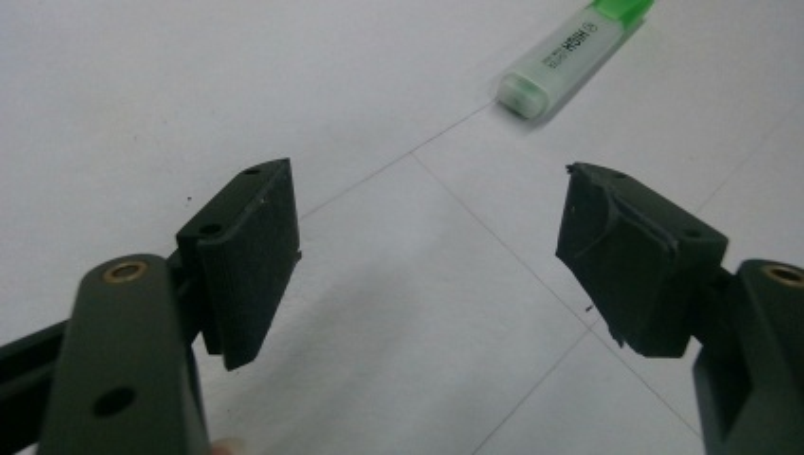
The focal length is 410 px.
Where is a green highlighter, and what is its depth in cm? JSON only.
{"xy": [554, 67], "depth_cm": 17.8}
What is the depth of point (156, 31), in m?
0.19
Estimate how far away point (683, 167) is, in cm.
17.6
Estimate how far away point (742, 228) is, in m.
0.16
